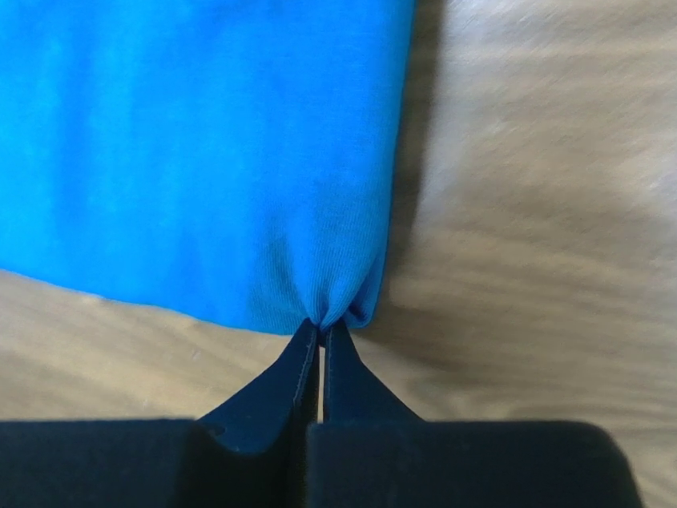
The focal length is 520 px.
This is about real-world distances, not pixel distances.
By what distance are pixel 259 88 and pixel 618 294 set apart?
0.099 meters

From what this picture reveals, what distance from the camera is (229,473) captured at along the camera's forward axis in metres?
0.044

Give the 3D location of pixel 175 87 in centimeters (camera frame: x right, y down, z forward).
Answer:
(-4.5, -4.6, 14.4)

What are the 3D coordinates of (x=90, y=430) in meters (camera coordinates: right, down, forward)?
(-0.016, 0.011, 0.034)

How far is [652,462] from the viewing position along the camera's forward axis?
13.0 cm

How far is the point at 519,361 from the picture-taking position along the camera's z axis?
0.447 feet

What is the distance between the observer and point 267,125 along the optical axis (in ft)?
0.441

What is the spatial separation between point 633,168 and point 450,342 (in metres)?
0.063

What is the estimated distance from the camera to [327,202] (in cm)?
13.2

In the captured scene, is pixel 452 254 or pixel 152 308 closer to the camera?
pixel 452 254

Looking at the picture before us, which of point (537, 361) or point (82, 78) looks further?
point (82, 78)

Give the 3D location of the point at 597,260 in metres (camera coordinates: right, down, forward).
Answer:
(0.059, 0.002, 0.118)

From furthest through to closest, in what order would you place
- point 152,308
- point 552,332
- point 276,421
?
point 152,308 > point 552,332 > point 276,421

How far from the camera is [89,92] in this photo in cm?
15.8

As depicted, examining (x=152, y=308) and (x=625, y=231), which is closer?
(x=625, y=231)

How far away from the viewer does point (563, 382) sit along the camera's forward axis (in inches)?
5.23

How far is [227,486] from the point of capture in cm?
4.4

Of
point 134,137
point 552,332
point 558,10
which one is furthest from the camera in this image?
point 134,137

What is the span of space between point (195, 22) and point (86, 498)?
129 mm

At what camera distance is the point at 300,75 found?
0.413 feet

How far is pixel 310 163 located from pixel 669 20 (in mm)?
80

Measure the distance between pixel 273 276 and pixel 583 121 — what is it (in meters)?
0.087

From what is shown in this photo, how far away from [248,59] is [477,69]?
0.184 ft
